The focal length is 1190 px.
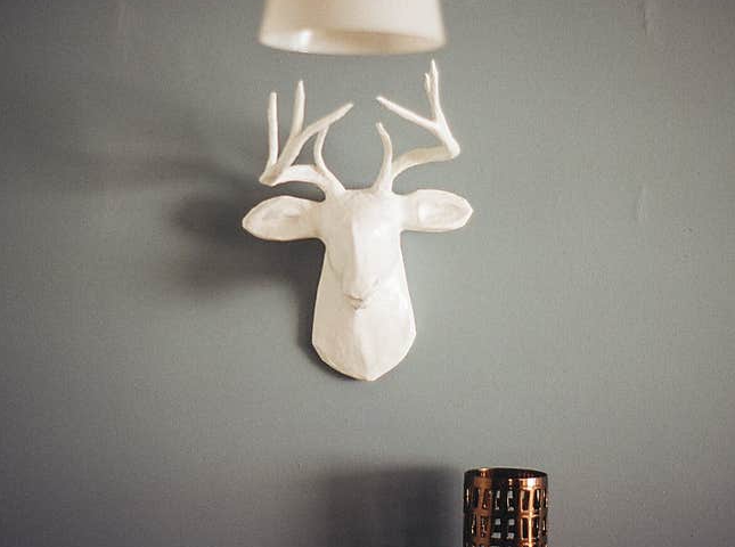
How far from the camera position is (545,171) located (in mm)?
2967

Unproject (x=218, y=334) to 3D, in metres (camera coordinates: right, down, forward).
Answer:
(-0.37, 0.15, 2.97)

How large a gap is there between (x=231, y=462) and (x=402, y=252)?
0.67 meters

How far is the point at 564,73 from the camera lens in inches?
117

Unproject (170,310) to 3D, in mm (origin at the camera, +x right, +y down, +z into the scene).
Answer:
(-493, 93, 2978)

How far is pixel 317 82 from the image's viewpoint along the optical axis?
2980 millimetres

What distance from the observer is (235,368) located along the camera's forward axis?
2.97 m

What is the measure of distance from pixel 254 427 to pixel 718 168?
133 cm

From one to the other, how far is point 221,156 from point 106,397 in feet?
2.19

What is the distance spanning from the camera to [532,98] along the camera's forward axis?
2974 millimetres

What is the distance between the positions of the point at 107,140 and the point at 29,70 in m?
0.27

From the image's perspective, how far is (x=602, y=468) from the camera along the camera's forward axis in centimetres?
295

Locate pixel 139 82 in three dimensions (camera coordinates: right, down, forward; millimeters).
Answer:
(-574, -480, 2995)

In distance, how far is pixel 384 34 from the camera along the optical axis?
226 centimetres

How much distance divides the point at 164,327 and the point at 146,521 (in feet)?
1.59

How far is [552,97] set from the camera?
2972 mm

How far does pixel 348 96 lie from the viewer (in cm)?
298

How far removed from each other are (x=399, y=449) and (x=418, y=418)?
3.5 inches
